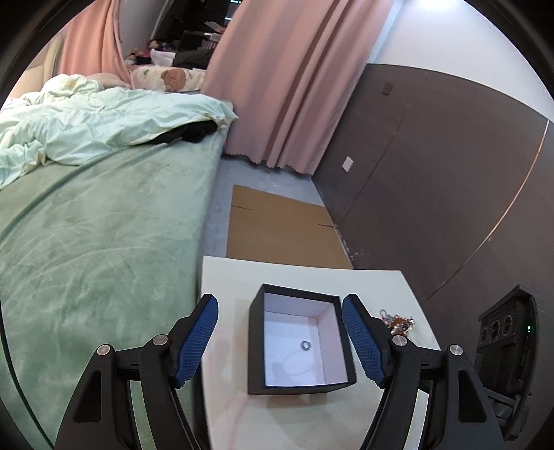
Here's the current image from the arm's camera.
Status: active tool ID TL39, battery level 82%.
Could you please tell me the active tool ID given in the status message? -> The active tool ID is TL39.
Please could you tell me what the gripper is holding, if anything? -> Nothing; it appears empty.
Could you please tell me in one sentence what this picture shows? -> A gripper with blue-tipped fingers is positioned over a white surface with an open black box on it, next to a bed with green covers.
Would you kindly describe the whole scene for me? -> The view shows a bedroom-like space with a green-covered bed on the left, pink curtains at the back and a dark panelled wall on the right. A white surface in the middle holds an open black box with a pale interior and a few small items near its right edge. Two dark gripper fingers with blue tips reach in from the bottom of the view, and a brown cardboard-like piece lies beyond the white surface.
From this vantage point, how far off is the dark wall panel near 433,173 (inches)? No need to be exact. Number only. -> 28
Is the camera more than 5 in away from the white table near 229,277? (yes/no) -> yes
